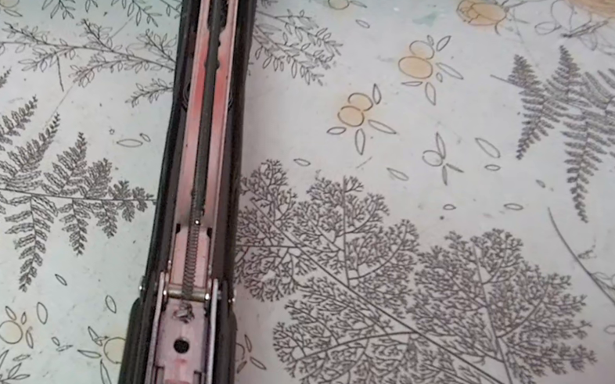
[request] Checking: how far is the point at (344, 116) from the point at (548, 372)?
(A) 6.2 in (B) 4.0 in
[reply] (B) 4.0 in
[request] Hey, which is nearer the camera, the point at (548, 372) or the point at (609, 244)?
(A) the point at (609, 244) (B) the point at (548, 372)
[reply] (B) the point at (548, 372)
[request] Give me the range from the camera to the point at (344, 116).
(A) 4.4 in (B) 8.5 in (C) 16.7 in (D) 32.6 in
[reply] (B) 8.5 in
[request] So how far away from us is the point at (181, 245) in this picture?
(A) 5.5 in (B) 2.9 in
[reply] (A) 5.5 in
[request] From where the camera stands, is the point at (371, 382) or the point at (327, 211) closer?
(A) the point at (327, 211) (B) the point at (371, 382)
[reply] (B) the point at (371, 382)
